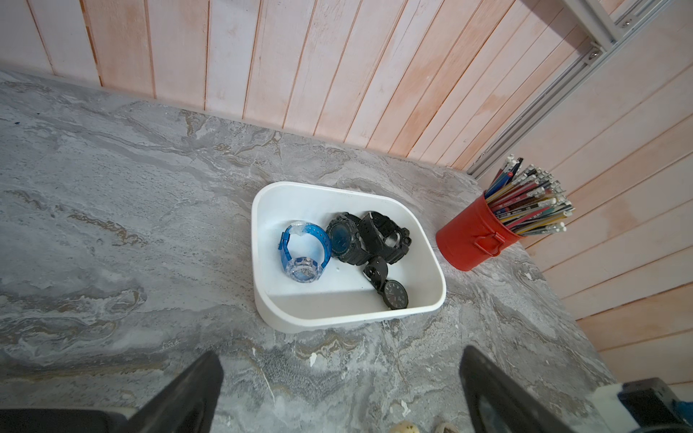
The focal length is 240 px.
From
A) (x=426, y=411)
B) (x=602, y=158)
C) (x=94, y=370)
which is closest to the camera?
(x=94, y=370)

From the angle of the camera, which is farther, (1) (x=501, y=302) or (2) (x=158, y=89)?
(1) (x=501, y=302)

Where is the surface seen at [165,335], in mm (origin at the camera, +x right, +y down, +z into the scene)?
(-157, 96, 217)

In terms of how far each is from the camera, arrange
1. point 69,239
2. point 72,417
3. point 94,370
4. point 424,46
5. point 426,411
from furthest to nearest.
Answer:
point 424,46 → point 426,411 → point 69,239 → point 94,370 → point 72,417

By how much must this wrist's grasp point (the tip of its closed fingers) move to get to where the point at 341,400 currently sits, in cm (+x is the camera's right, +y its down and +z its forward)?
(0.1, 12.1, 15.2)

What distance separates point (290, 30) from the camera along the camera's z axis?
374 millimetres

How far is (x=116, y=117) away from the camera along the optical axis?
32.2 centimetres

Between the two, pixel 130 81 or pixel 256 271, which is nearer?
pixel 256 271

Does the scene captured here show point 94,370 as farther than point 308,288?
No

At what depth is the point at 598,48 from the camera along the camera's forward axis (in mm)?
508

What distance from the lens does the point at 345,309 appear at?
0.981 ft

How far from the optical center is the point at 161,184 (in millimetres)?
296

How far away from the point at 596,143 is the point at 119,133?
887 millimetres

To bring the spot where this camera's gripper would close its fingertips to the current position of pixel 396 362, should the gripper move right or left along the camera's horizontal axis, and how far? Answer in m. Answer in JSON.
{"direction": "right", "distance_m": 0.068}

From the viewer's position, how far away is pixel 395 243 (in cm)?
35.1

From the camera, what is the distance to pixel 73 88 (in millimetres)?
319

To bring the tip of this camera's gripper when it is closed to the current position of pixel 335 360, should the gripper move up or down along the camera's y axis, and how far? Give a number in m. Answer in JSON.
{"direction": "down", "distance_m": 0.093}

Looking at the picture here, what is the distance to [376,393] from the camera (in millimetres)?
266

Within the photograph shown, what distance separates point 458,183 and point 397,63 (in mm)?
348

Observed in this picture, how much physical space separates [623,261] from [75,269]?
882mm

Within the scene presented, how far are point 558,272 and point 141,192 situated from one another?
0.846m

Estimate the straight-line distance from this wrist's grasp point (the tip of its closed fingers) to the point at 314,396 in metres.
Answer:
0.184

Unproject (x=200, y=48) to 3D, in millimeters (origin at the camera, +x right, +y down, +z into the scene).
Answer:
(-210, -242, 364)

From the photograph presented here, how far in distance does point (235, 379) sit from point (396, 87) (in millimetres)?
511

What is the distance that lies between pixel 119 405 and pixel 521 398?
26.0cm

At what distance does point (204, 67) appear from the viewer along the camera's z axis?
38.2cm

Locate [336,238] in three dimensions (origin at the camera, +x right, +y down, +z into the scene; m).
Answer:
(-0.005, 0.022, 0.325)
